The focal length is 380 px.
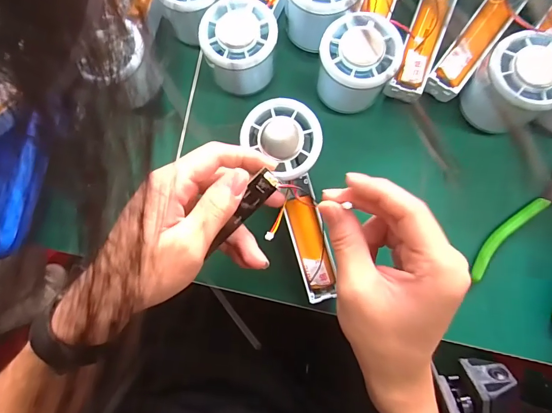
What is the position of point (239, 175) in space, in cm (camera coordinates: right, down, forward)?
(-2.3, -2.0, 24.2)

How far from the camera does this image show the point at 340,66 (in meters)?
0.271

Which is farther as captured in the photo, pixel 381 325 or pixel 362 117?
pixel 362 117

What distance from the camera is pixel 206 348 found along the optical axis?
0.474m

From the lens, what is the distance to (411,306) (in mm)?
217

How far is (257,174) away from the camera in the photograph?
0.254 meters

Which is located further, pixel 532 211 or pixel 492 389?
pixel 532 211

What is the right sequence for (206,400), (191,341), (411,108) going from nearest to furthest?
(411,108), (206,400), (191,341)

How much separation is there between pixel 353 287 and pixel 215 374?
1.004ft

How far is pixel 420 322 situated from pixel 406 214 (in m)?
0.060

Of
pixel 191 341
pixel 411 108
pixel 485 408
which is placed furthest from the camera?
pixel 191 341

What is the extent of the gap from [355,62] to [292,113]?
0.058 meters

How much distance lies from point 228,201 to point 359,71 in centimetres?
13.2

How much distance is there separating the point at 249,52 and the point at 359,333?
20.6 centimetres

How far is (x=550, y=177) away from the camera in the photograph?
1.028 ft

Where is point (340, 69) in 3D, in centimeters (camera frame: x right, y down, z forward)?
(4.6, -9.9, 27.0)

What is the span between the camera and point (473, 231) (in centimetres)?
32.3

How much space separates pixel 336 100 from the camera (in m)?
0.318

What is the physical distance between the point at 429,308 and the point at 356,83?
15.6 cm

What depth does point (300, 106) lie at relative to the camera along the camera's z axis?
27.1cm

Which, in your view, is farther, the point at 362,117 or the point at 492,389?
the point at 362,117

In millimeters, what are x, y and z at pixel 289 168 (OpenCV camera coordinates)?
(9, -27, 273)

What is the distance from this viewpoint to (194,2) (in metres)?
0.279
